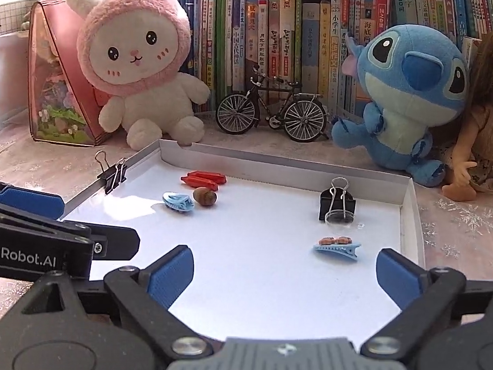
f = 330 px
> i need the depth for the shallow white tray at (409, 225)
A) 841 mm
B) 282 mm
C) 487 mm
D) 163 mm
B) 282 mm
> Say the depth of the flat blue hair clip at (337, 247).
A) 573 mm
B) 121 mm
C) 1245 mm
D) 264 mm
D) 264 mm
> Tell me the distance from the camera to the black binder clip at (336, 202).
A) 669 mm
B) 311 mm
B) 311 mm
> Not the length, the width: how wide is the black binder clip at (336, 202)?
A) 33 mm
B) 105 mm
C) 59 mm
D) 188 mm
A) 33 mm
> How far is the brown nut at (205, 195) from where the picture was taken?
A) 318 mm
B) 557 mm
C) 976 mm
A) 318 mm
